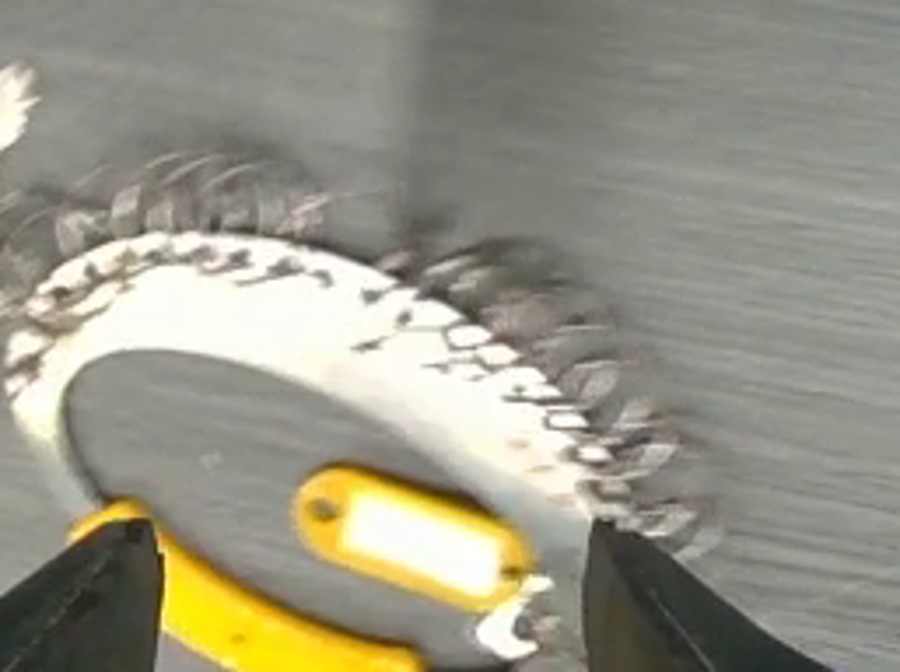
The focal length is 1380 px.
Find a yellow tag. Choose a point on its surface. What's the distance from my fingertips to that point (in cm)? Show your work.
Where the fingertips would meet: pixel (367, 558), depth: about 14.9 cm
Yellow tag: pixel (407, 537), depth: about 26.9 cm
Forward = object depth - fingertip depth = 26.9 - 14.9 = 12.0 cm
Right of the fingertips: about 0.6 cm
Down from the fingertips: about 1.0 cm
Total distance = sqrt(forward^2 + right^2 + down^2) = sqrt(12.0^2 + 0.6^2 + 1.0^2) = 12.1 cm
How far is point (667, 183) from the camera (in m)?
0.24
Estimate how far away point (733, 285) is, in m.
0.24
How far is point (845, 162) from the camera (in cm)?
23.2
